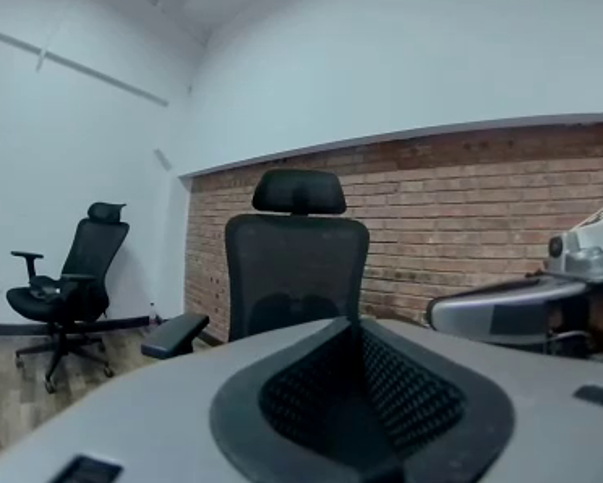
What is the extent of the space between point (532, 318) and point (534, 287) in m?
0.03

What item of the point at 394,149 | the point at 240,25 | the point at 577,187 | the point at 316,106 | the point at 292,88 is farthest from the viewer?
the point at 240,25

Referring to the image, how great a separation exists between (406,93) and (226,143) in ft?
4.43

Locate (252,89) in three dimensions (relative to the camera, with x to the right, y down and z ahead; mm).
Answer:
(-402, -1090, 1596)

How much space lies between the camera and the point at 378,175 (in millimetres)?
1138

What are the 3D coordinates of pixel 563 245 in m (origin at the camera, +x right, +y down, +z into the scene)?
(0.198, 0.013, 0.125)

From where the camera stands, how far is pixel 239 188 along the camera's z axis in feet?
6.06

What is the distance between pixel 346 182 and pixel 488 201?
713 mm

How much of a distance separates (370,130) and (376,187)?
0.930 feet

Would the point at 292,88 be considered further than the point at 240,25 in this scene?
No

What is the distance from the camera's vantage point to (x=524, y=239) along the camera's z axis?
2.390ft

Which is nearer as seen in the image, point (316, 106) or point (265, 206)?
point (265, 206)

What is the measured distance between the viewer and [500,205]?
2.580 feet

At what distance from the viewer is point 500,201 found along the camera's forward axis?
0.79 meters

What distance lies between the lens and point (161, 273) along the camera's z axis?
7.515 ft

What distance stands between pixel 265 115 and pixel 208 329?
5.903 ft

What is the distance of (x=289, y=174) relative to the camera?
3.132 ft

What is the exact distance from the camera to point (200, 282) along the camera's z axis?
2195 millimetres

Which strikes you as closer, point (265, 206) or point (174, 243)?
point (265, 206)

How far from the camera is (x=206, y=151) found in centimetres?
192.6

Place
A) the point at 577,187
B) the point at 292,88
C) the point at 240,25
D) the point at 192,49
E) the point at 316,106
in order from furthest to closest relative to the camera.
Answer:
1. the point at 192,49
2. the point at 240,25
3. the point at 292,88
4. the point at 316,106
5. the point at 577,187

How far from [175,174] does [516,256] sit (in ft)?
8.77

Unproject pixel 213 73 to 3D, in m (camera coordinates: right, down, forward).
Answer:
(-0.919, -1.561, 2.010)
